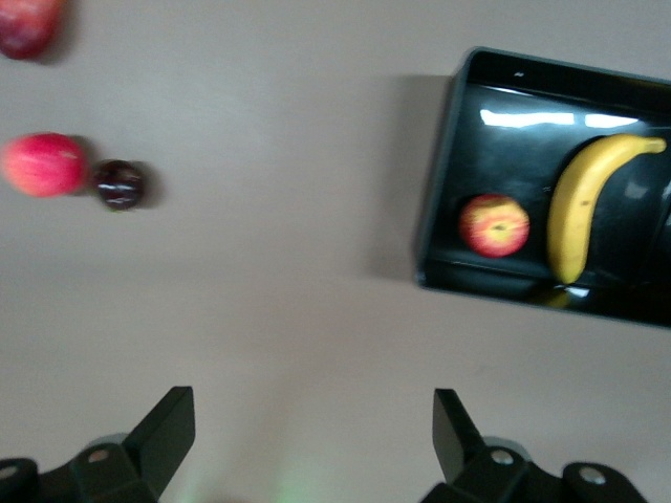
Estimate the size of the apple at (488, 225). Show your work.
Real span ≈ 7.6 cm
Edge pixels: (458, 225), (528, 225)
Span in the image = 528 − 458 = 70 px
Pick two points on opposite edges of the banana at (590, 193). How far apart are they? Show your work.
Real span ≈ 16.4 cm
Edge pixels: (548, 257), (631, 134)
Span in the image = √((631 − 548)² + (257 − 134)²) = 148 px
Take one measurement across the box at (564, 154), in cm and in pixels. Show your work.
Real span ≈ 24.6 cm
Edge pixels: (539, 305), (579, 66)
Span in the image = √((579 − 539)² + (305 − 66)²) = 242 px
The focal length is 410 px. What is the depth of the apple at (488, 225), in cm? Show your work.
Depth = focal length × real span ÷ span in the image = 410 × 7.6 ÷ 70 = 44.5 cm
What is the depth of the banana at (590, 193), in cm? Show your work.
Depth = focal length × real span ÷ span in the image = 410 × 16.4 ÷ 148 = 45.4 cm
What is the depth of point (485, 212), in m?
0.452
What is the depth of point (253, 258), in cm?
53.8
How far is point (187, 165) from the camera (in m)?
0.508
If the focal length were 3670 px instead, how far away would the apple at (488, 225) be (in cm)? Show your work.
Depth = focal length × real span ÷ span in the image = 3670 × 7.6 ÷ 70 = 398.5 cm
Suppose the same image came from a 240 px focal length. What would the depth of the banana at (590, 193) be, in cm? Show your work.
Depth = focal length × real span ÷ span in the image = 240 × 16.4 ÷ 148 = 26.6 cm
